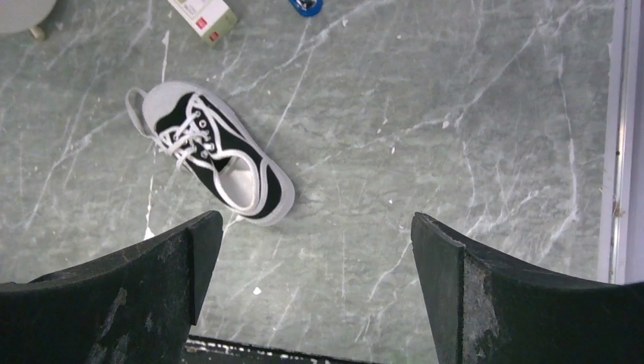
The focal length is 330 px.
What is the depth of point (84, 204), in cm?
48.4
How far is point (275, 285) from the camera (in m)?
0.446
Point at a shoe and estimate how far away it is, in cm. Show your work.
Pixel: (195, 129)
Edges: (151, 89), (286, 213)
Apparent size = sqrt((286 - 151)^2 + (213 - 89)^2) = 183 px
Actual size ≈ 24.8 cm
Distance = focal length * actual size / apparent size = 330 * 24.8 / 183 = 44.7 cm
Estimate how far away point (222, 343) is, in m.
0.452
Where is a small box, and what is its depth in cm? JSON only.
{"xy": [211, 18], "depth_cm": 43.6}
